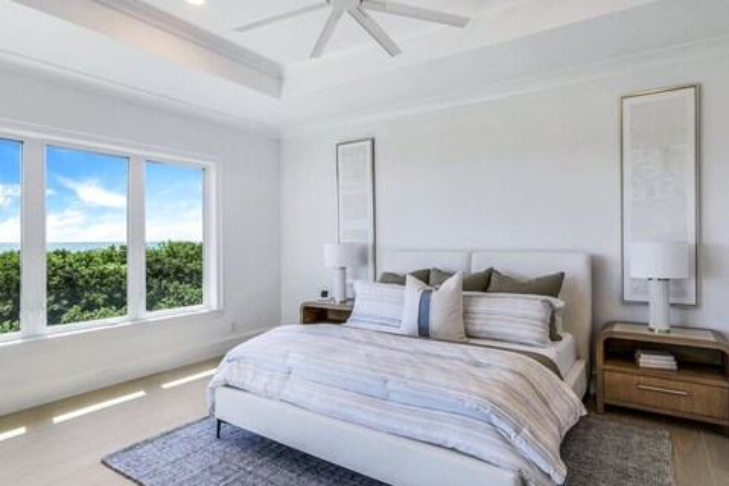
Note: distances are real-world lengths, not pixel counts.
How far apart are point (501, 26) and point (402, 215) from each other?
1.99 m

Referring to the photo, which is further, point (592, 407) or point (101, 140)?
point (101, 140)

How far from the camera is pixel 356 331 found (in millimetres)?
3006

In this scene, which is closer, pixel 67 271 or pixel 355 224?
pixel 67 271

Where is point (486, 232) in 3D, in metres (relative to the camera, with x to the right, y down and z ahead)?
(1.13, -0.10, 3.92)

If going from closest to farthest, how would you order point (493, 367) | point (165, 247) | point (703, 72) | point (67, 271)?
point (493, 367)
point (703, 72)
point (67, 271)
point (165, 247)

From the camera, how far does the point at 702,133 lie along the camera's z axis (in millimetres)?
3063

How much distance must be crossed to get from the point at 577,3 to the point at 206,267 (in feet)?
13.7

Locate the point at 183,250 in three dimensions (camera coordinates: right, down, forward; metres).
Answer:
(-1.96, 0.09, 4.59)

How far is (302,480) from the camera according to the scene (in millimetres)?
2239

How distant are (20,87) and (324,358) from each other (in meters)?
3.20

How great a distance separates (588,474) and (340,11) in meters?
2.80

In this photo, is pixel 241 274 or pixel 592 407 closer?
pixel 592 407

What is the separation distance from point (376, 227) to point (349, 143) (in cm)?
101

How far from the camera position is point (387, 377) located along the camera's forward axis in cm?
209

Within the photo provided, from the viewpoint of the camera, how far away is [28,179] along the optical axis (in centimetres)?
342

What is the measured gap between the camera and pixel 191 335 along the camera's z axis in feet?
14.6

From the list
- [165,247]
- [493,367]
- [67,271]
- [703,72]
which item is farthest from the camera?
[165,247]

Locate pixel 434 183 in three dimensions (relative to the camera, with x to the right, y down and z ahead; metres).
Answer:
(0.70, -0.59, 4.23)

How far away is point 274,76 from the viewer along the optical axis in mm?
4022

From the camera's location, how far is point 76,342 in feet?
11.7

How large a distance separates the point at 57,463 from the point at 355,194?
3.39m

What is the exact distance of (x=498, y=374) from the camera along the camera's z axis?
2.04m
